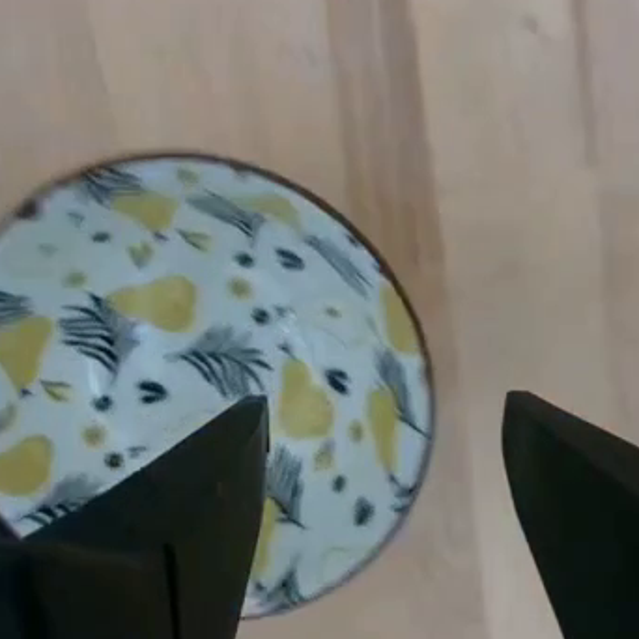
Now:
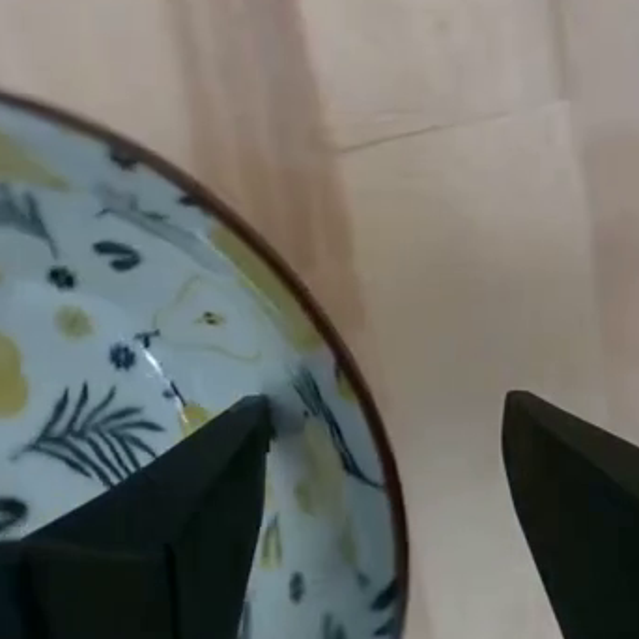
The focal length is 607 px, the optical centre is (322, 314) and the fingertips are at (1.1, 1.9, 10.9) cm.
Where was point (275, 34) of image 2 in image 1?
[406, 118]
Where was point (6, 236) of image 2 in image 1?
[230, 230]
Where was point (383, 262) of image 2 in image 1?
[463, 264]
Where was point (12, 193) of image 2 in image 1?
[257, 216]
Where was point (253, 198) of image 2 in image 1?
[382, 221]
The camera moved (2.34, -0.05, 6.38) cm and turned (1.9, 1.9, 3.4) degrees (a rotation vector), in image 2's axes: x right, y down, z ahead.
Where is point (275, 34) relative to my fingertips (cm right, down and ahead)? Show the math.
Match in image 1: (406, 118)
Lens distortion: small
Without the rotation = (406, 118) rotated by (-1.9, -1.9, -3.4) degrees = (374, 137)
Parallax in y = 137 - 34 = 103 px
Pixels from centre = 137 - 314 = -177 px
Depth = (focal length * move down - pixels from centre * move ahead) / parallax = (607 * (-0.05) - (-177) * 6.38) / 103 = (-30.35 - (-1129.26)) / 103 = 1098.91 / 103 = 10.7 cm
Right of the camera = (x - centre x) * depth / focal length = (275 - 322) * 10.7 / 607 = -0.8 cm
Down from the camera = (y - centre y) * depth / focal length = (34 - 314) * 10.7 / 607 = -4.9 cm
From the fingertips = (right, down, depth) - fingertips = (-0.8, -4.9, 10.7) - (1.1, 1.9, 10.9) = (-1.9, -6.8, -0.2) cm
If I closed now, would that point be between the fingertips? no
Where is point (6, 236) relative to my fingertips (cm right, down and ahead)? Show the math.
Match in image 1: (230, 230)
Lens distortion: small
Without the rotation = (230, 230) rotated by (-1.9, -1.9, -3.4) degrees = (205, 256)
Parallax in x = 205 - 6 = 199 px
Pixels from centre = 205 - 322 = -117 px
Depth = (focal length * move right - pixels from centre * move ahead) / parallax = (607 * 2.34 - (-117) * 6.38) / 199 = (1420.38 - (-746.46)) / 199 = 2166.84 / 199 = 10.9 cm
Right of the camera = (x - centre x) * depth / focal length = (6 - 322) * 10.9 / 607 = -5.7 cm
Down from the camera = (y - centre y) * depth / focal length = (236 - 314) * 10.9 / 607 = -1.4 cm
From the fingertips = (right, down, depth) - fingertips = (-5.7, -1.4, 10.9) - (1.1, 1.9, 10.9) = (-6.8, -3.3, 0.0) cm
If I closed now, would that point be between the fingertips? no
